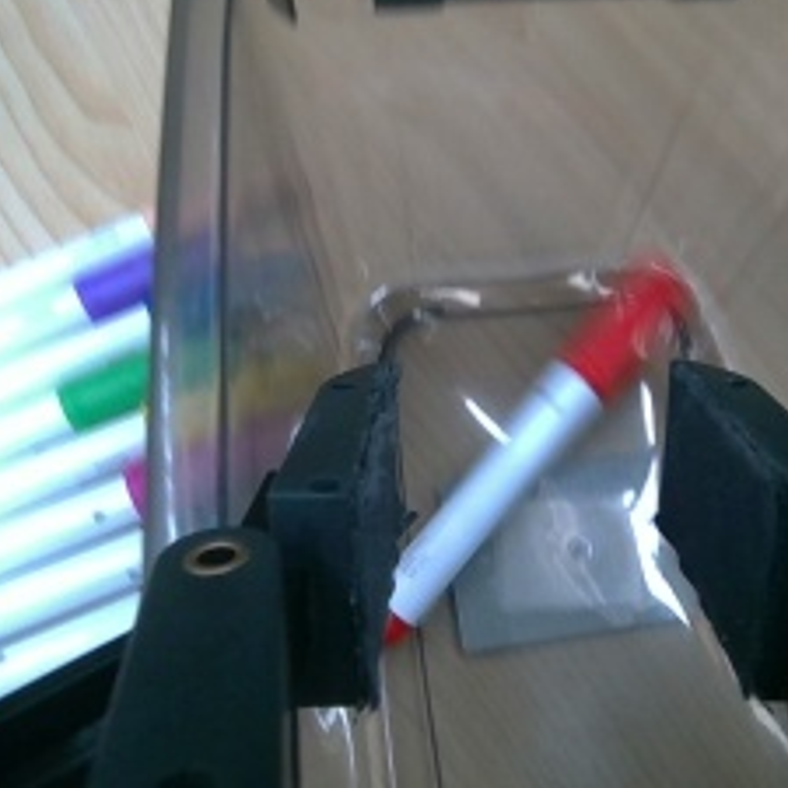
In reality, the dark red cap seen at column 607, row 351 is 2.1 cm wide.
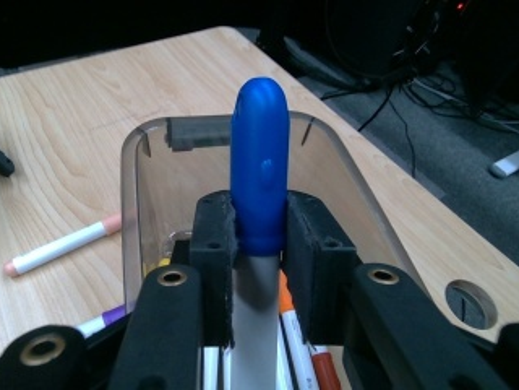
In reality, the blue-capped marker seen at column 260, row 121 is 1.6 cm wide.
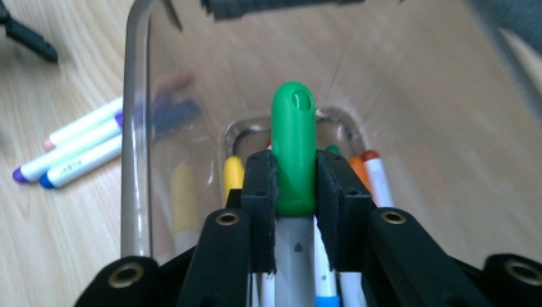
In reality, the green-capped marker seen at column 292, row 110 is 1.6 cm wide.
